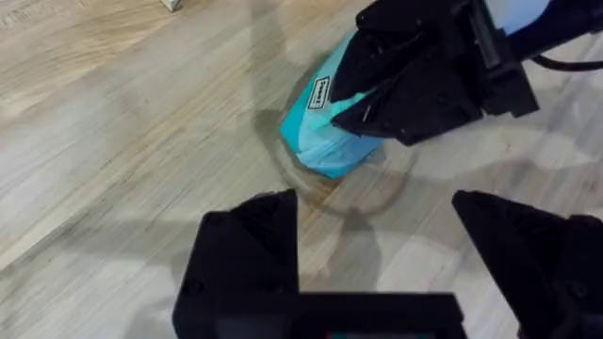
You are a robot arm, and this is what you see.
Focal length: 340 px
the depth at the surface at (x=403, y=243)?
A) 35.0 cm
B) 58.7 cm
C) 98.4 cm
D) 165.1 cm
A
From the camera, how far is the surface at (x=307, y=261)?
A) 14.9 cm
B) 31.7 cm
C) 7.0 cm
B
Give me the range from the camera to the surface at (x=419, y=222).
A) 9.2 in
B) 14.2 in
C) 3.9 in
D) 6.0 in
B
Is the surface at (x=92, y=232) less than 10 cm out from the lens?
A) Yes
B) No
B
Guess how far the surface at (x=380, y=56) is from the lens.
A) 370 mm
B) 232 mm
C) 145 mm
B
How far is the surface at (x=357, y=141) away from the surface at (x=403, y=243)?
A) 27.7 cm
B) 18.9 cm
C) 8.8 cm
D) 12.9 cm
D
